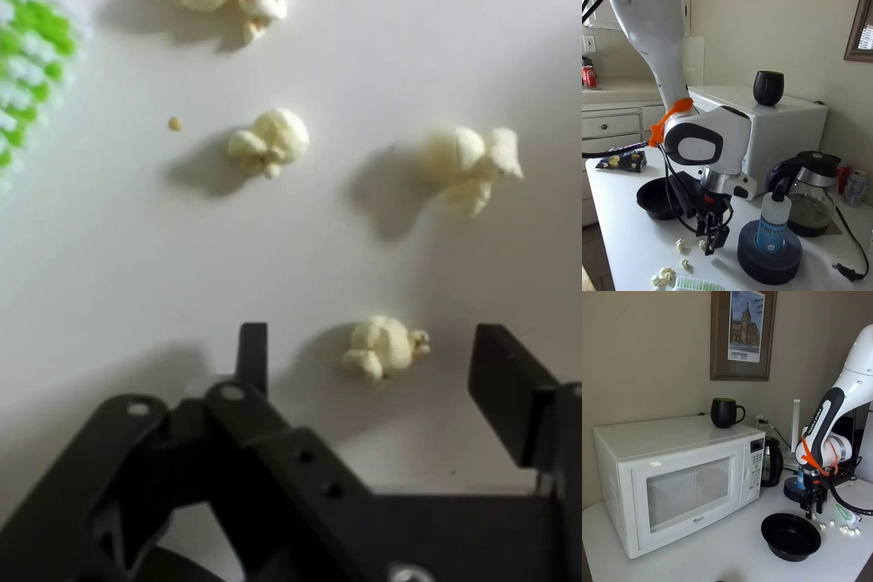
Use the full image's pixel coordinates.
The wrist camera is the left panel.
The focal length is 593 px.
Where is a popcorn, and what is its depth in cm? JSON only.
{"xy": [383, 348], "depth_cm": 16.9}
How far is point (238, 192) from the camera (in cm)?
16.8
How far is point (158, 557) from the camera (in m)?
0.18
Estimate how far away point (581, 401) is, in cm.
11.9
